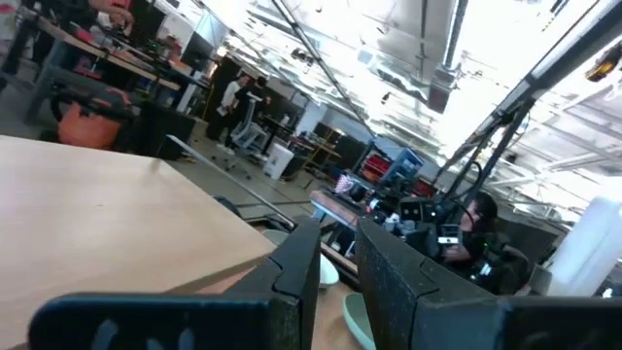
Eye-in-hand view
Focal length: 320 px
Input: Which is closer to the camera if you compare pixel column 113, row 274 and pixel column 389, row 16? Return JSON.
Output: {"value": "pixel column 113, row 274"}
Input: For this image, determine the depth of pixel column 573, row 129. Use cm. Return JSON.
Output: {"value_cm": 419}
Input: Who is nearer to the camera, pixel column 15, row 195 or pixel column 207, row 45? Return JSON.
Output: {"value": "pixel column 15, row 195"}
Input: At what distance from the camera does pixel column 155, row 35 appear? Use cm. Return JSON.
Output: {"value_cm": 431}
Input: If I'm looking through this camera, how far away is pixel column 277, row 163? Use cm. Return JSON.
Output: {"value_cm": 602}
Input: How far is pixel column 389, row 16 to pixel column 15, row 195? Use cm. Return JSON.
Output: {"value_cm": 507}
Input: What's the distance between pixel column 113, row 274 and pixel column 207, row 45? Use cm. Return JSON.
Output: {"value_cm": 539}
